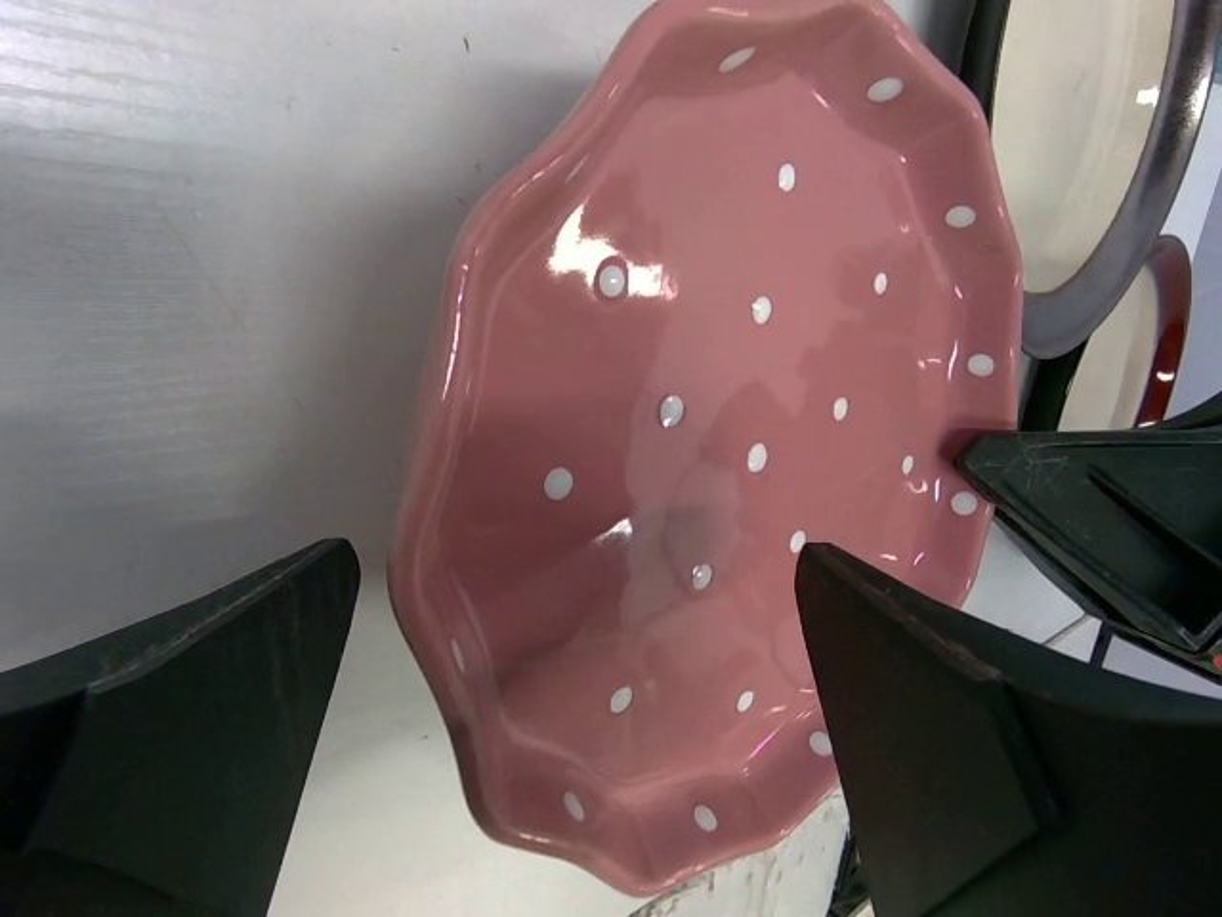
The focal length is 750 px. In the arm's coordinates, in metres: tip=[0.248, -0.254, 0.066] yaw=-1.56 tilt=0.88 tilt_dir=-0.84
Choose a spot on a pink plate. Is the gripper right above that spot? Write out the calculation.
Pink plate: pixel (732, 316)
Where the gripper would land: (562, 548)
Error right in the image ≈ 0.047 m
Error up in the image ≈ 0.042 m
Image right, in the arm's axes = (cos(yaw), sin(yaw)) = (cos(-1.56), sin(-1.56)) = (0.011, -1.000)
Image up, in the arm's axes = (-sin(yaw), cos(yaw)) = (1.000, 0.011)
Move = error right · image right + error up · image up = 0.047 · (0.011, -1.000) + 0.042 · (1.000, 0.011) = (0.043, -0.047) m
New position = tip + move = (0.248, -0.254) + (0.043, -0.047) = (0.291, -0.301) m
Distance to move = √(0.043² + (-0.047)²) = 0.064 m
Lined up (within 0.02 m)? 0.064 ≥ 0.02, so no
